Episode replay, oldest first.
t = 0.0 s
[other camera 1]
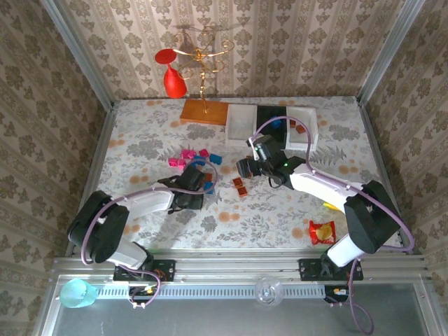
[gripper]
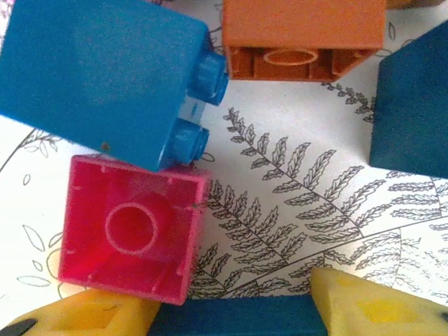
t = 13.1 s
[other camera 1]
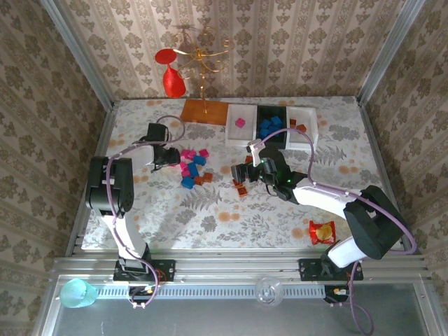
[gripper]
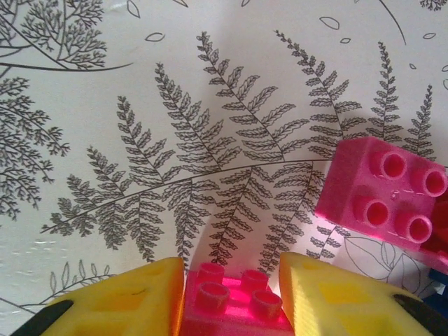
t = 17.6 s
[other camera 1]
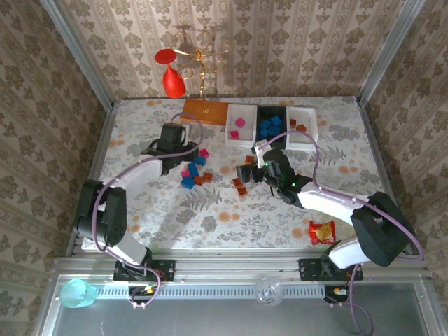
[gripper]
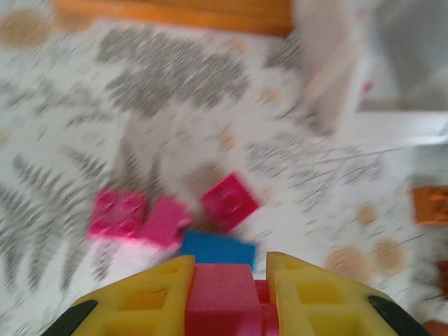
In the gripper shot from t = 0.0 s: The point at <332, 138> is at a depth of 8.9 cm.
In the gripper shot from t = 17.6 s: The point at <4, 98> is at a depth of 20.1 cm.
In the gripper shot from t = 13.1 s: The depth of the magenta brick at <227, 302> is 7.5 cm.
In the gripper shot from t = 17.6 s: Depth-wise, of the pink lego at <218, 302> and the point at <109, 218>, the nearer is the pink lego at <218, 302>.
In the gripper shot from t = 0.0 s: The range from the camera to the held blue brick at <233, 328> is 7.6 cm.
